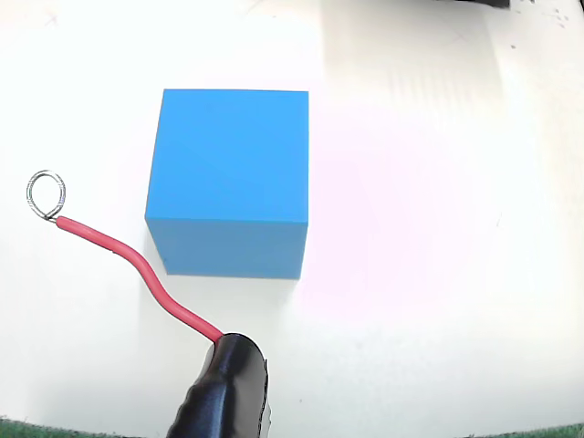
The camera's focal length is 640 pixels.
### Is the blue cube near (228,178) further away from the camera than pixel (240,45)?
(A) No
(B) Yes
A

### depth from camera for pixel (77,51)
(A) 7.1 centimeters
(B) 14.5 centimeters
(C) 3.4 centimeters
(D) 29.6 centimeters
D

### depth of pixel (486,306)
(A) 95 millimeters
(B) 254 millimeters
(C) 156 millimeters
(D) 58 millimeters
B

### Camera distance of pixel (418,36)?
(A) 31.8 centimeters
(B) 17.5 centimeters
A

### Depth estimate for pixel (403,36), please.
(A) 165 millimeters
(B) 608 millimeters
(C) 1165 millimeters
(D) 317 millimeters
D

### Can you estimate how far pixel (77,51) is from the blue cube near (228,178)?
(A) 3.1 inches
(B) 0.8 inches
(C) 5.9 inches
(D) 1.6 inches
C

